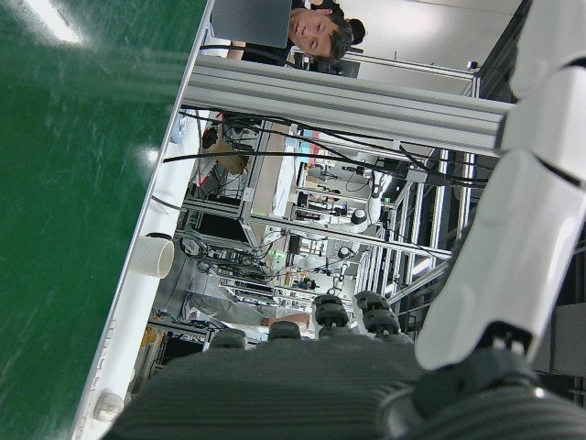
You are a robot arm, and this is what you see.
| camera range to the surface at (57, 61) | 20.7 cm |
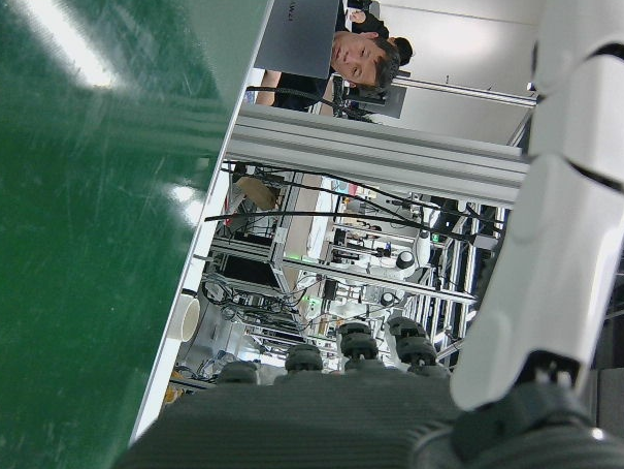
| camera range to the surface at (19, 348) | 17.9 cm |
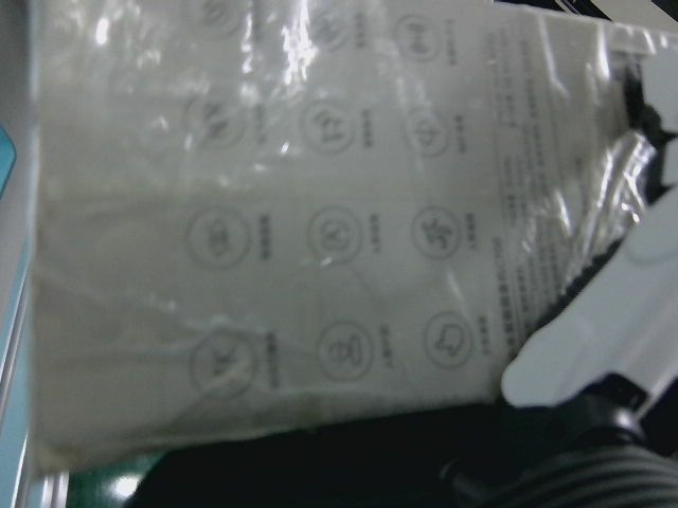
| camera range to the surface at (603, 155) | 17.1 cm |
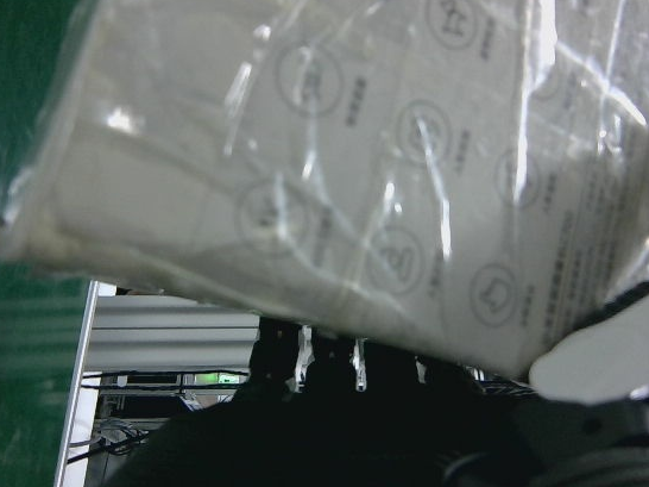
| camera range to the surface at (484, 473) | 12.6 cm |
